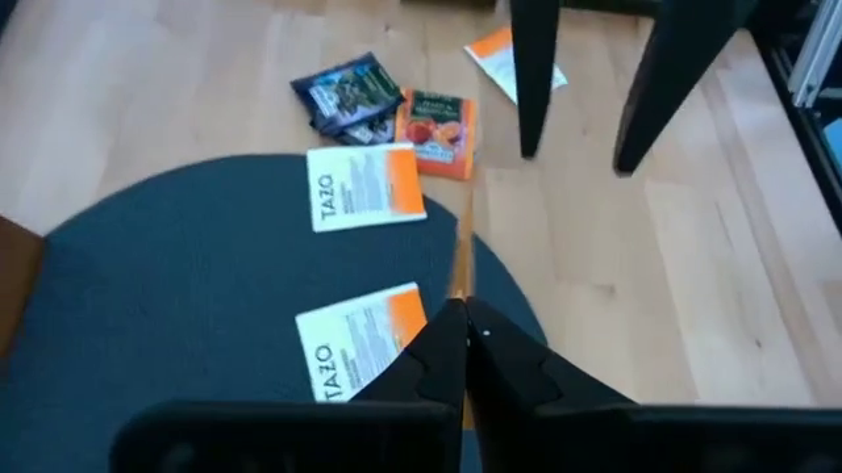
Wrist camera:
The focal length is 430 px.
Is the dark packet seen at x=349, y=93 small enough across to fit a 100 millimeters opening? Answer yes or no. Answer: Yes.
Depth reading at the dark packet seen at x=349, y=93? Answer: Around 348 millimeters.
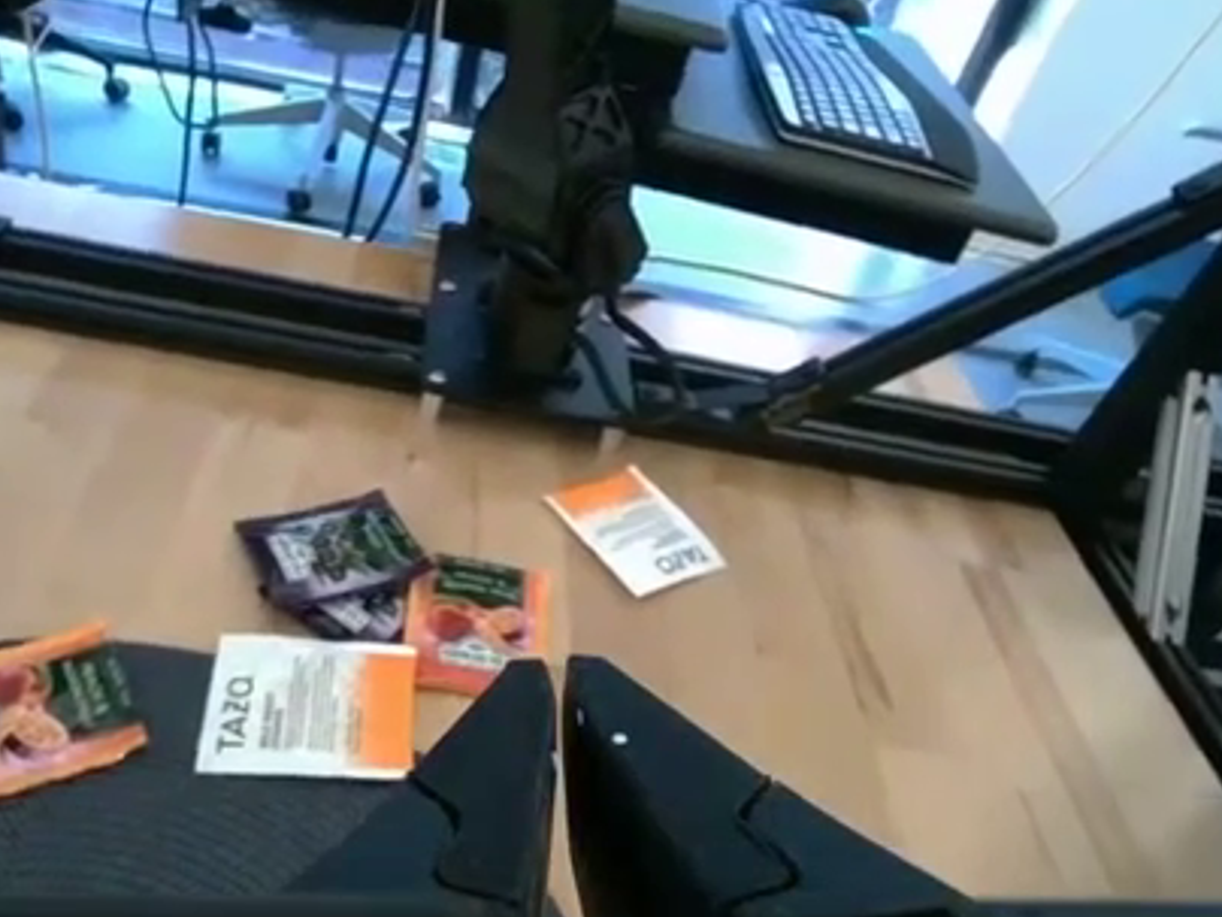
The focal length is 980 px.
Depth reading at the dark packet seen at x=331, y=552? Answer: Around 455 millimeters.
